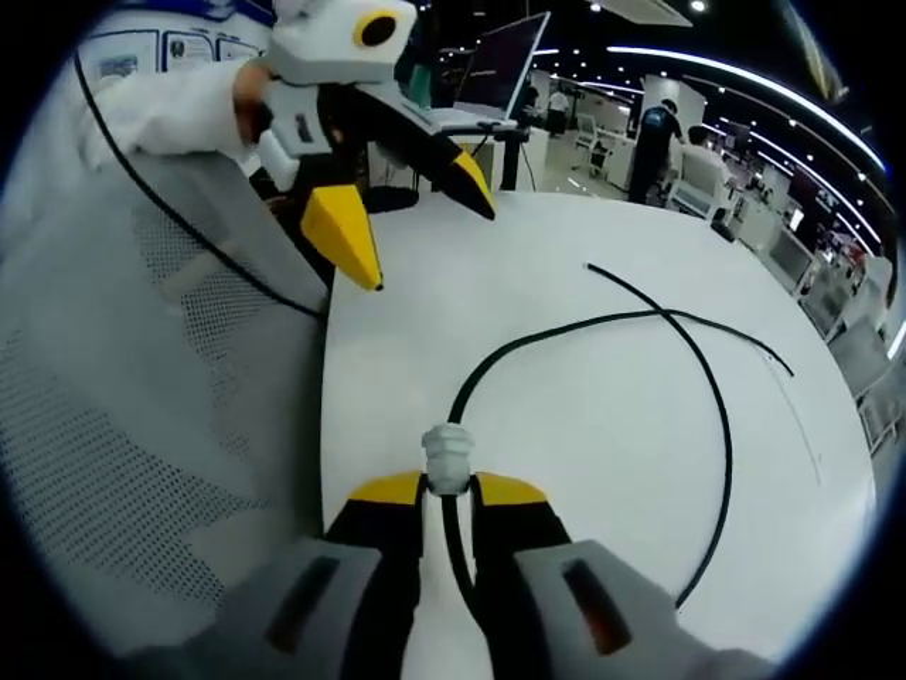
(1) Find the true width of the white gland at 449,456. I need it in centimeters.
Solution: 1.9cm
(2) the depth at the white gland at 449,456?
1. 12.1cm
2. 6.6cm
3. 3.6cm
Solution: 1
